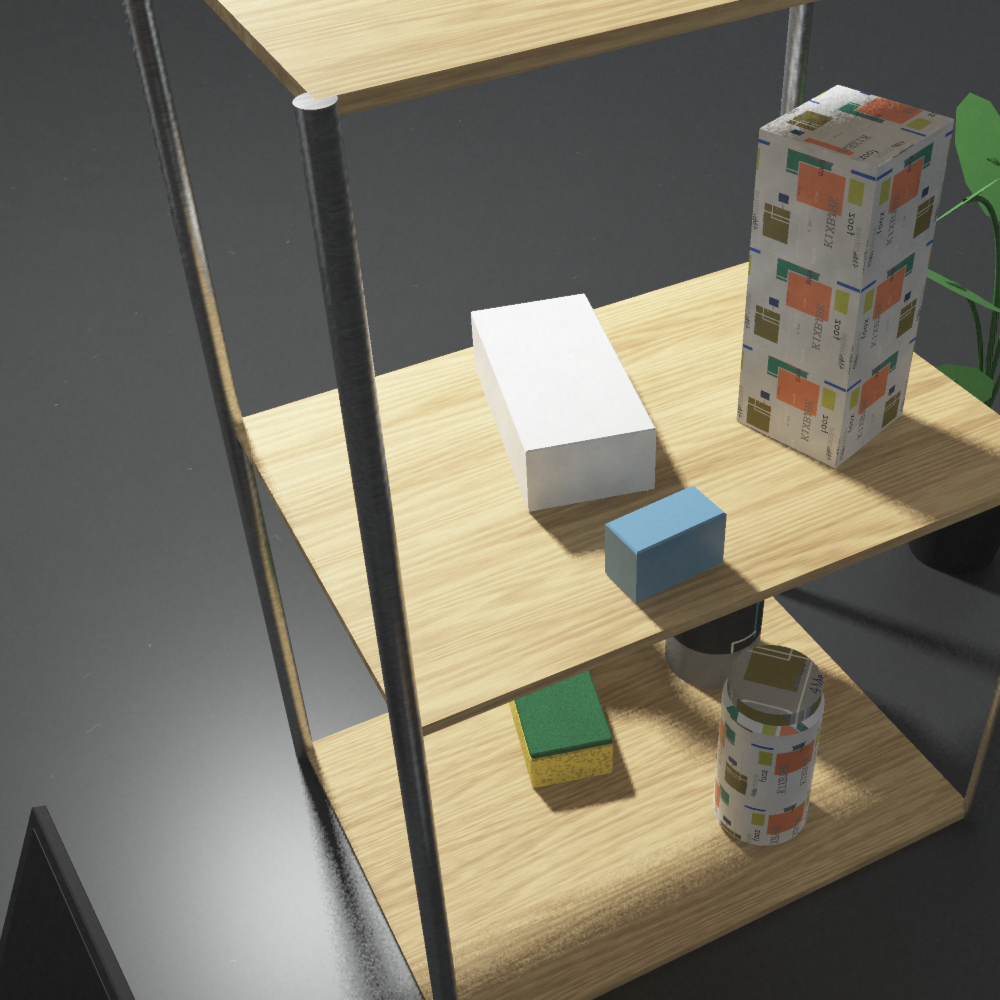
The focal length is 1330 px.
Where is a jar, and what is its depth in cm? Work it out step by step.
Location: (767, 744)
Edge pixels: (718, 738), (816, 752)
Size in pixels = √((816 - 718)² + (752 - 738)²) = 99 px
Actual size ≈ 6.5 cm
Depth = focal length · actual size / size in pixels = 1330 · 6.5 / 99 = 87.3 cm
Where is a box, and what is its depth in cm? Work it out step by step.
Location: (562, 403)
Edge pixels: (496, 425), (627, 376)
Size in pixels = √((627 - 496)² + (425 - 376)²) = 140 px
Actual size ≈ 8.3 cm
Depth = focal length · actual size / size in pixels = 1330 · 8.3 / 140 = 78.9 cm
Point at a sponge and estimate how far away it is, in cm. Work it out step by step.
Location: (563, 732)
Edge pixels: (520, 743), (605, 719)
Size in pixels = √((605 - 520)² + (743 - 719)²) = 88 px
Actual size ≈ 6.7 cm
Depth = focal length · actual size / size in pixels = 1330 · 6.7 / 88 = 101.3 cm
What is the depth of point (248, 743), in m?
1.058
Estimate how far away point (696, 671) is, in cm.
106.0
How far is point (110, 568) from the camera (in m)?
1.227
